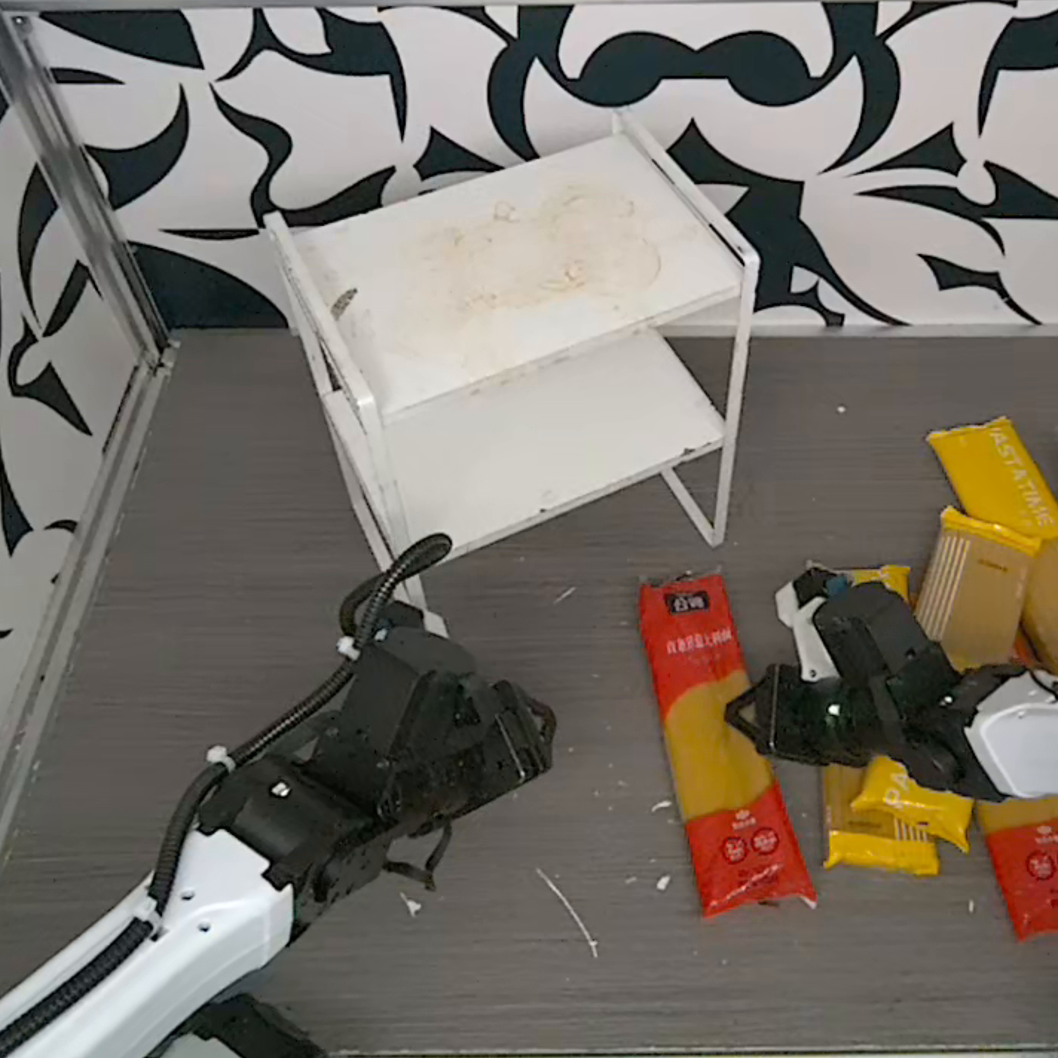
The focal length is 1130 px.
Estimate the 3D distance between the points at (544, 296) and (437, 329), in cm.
8.2
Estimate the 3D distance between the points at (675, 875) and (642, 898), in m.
0.03
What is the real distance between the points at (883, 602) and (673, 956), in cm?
32.0
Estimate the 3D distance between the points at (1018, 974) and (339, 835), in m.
0.53
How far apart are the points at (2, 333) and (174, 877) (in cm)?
66.9
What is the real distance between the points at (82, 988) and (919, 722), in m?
0.48
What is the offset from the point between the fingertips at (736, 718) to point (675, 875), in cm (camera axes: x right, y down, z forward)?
-5.3, 10.5, -6.8
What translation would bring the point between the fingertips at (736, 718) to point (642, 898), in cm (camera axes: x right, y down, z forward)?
-7.8, 12.0, -7.2
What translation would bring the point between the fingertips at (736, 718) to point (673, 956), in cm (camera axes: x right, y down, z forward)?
-5.5, 15.3, -9.7
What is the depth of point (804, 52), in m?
1.04
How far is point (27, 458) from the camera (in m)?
1.02
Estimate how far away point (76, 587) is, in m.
1.10
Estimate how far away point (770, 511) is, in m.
1.10
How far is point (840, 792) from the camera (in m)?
0.89
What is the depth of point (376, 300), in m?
0.80
